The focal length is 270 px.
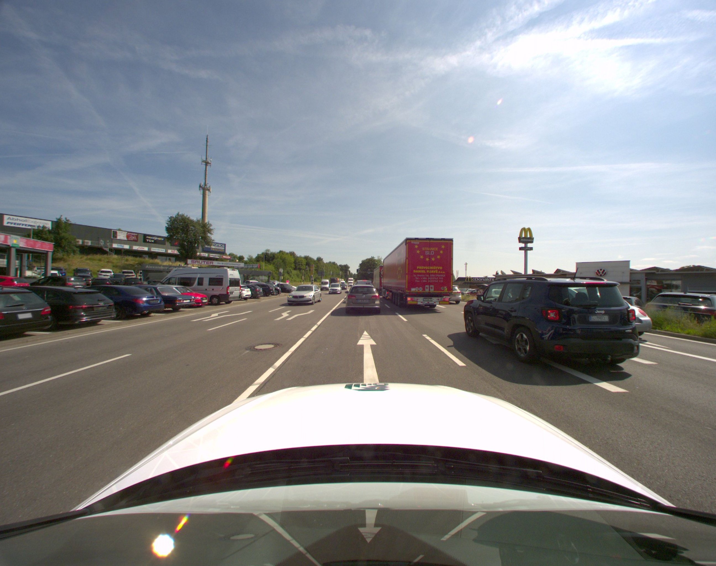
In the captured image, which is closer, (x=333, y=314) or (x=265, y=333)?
(x=265, y=333)

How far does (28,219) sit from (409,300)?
271 feet

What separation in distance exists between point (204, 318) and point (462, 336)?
10.9 meters

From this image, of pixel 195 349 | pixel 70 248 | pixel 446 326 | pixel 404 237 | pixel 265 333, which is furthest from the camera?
pixel 70 248

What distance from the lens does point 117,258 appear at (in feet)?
199

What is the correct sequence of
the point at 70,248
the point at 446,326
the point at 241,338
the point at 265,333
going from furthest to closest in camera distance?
the point at 70,248 → the point at 446,326 → the point at 265,333 → the point at 241,338

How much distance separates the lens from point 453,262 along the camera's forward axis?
14.3m

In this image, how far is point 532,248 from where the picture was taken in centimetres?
5300

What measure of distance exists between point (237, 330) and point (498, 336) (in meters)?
7.68

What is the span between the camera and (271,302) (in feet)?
71.1

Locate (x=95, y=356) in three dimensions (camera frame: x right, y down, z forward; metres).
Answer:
(-5.80, 1.61, 5.82)

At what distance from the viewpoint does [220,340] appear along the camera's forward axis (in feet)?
23.6

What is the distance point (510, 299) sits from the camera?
20.5ft

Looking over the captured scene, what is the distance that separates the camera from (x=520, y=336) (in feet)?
17.1

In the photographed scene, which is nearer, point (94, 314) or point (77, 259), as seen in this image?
point (94, 314)

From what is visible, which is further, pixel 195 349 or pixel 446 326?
pixel 446 326

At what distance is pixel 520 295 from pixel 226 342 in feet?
23.0

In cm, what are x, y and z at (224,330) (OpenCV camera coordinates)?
(-459, 161, 887)

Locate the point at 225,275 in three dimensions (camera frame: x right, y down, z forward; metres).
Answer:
(-9.93, -0.45, 19.41)

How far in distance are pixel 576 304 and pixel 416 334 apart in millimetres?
4056

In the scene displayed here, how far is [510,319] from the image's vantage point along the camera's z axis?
18.0 ft

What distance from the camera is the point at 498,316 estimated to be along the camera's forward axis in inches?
238

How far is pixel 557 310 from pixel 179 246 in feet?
247
